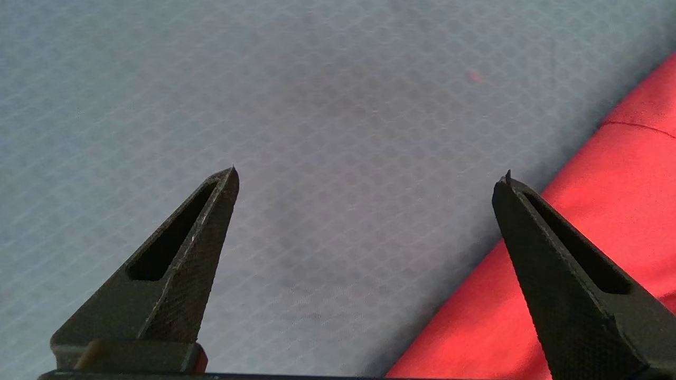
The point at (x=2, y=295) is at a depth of 16.8 centimeters.
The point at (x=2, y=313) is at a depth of 16.8 centimeters.
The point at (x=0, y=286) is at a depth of 16.7 centimeters.
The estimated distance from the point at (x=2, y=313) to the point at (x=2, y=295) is 0.9 centimeters.
